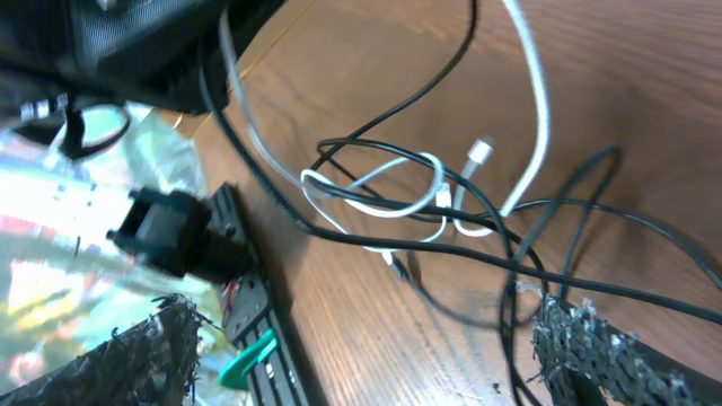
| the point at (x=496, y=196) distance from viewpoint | 33.8 centimeters |
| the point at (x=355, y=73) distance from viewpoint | 59.6 centimeters |
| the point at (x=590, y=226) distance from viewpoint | 27.9 centimeters |
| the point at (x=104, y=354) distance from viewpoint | 6.5 centimeters |
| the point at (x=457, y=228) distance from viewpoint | 34.4 centimeters |
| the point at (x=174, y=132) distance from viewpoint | 91.4 centimeters |
